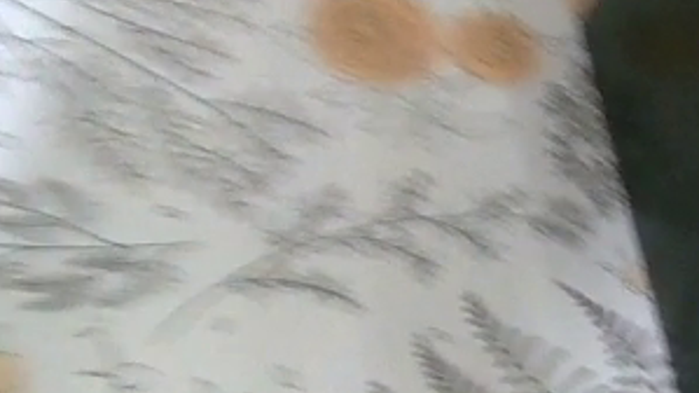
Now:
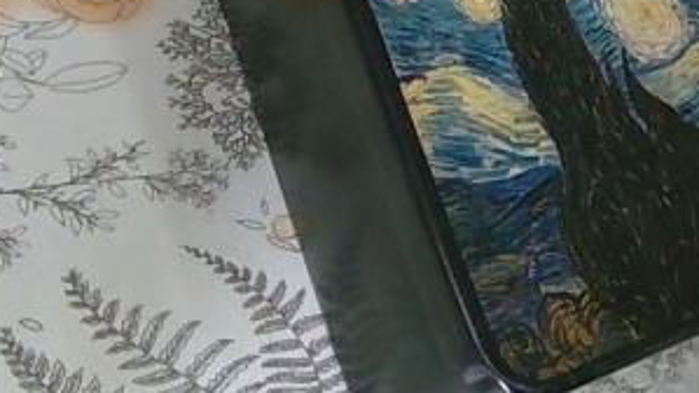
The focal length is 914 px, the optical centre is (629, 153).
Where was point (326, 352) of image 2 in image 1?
[666, 391]
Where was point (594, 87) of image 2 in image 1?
out of view
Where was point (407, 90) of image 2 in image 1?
out of view
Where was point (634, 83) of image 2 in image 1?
out of view
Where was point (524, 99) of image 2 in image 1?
out of view
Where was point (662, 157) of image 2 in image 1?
out of view
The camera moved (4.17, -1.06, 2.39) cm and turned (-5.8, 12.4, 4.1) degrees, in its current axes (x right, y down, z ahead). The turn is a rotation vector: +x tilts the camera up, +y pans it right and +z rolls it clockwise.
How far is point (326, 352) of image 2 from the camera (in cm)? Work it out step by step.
In image 1: (666, 391)
Lens distortion: small
Corrected for the turn = (666, 391) rotated by (5.8, -12.4, -4.1) degrees = (481, 300)
Shift in x = 481 − 326 = 155 px
Pixels from centre = 481 − 629 = -148 px
Depth = (focal length × move right − pixels from centre × move ahead) ÷ shift = (914 × 4.17 − (-148) × 2.39) ÷ 155 = (3811.38 − (-353.72)) ÷ 155 = 4165.1 ÷ 155 = 26.9 cm
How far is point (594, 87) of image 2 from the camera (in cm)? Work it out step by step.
In image 1: out of view, so can't triangulate
Estimated depth ≈ 24.4 cm
